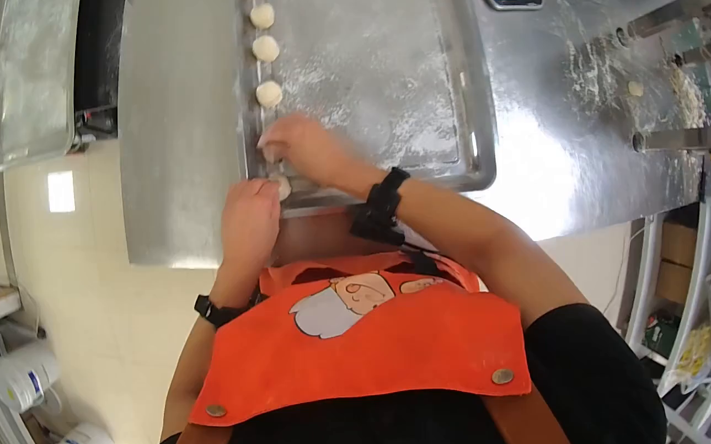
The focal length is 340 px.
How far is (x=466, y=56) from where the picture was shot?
49.4 centimetres

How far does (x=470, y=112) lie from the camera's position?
50.7 cm

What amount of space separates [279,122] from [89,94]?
47.0 centimetres

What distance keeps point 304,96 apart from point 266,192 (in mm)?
183

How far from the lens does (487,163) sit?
507 mm

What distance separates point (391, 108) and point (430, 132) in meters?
0.072

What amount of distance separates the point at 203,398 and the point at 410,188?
29.8 centimetres

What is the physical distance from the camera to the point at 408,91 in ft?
1.663

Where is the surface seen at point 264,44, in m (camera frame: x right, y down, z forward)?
(-0.133, -0.271, 0.456)

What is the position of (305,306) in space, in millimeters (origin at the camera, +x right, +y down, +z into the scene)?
(-45, 80, 311)

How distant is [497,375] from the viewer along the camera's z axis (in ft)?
0.632

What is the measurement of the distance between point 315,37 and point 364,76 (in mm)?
102

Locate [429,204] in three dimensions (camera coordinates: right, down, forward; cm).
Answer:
(8.4, -1.8, 37.9)

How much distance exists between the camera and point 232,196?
1.337 feet

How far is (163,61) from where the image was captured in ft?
2.236

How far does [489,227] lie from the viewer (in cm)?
34.5

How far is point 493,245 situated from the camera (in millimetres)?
329
